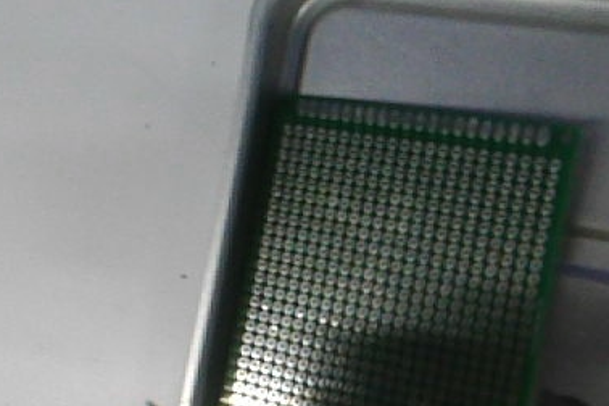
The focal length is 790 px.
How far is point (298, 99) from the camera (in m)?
0.163
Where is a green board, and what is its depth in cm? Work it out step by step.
Location: (379, 381)
Edge pixels: (245, 284), (538, 342)
Size in pixels = √((538 − 245)² + (342 − 284)²) = 299 px
Physical size ≈ 6.0 cm
Distance from the camera = focal length × physical size ÷ size in pixels = 790 × 6.0 ÷ 299 = 15.9 cm
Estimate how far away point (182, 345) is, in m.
0.173
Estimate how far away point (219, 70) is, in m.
0.172
